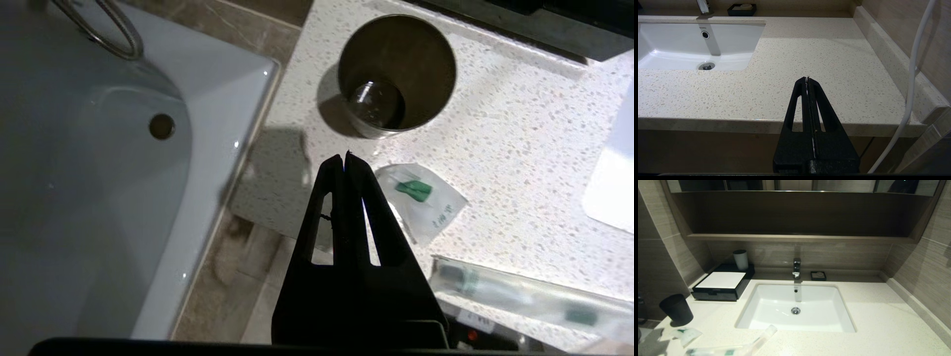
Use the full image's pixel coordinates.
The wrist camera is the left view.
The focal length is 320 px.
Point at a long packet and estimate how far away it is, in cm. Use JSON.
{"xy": [525, 297], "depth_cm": 30.2}
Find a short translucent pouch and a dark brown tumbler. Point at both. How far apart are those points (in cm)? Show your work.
Short translucent pouch: at (426, 200), depth ~ 29.1 cm
Dark brown tumbler: at (396, 74), depth ~ 29.0 cm
Gap across the image ~ 11.9 cm
Depth gap = 29.1 - 29.0 = 0.1 cm
Distance = sqrt(gap across the image**2 + depth gap**2) = sqrt(11.9**2 + 0.1**2) = 11.9 cm
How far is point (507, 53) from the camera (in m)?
0.312
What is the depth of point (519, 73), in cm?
31.2
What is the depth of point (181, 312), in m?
0.585
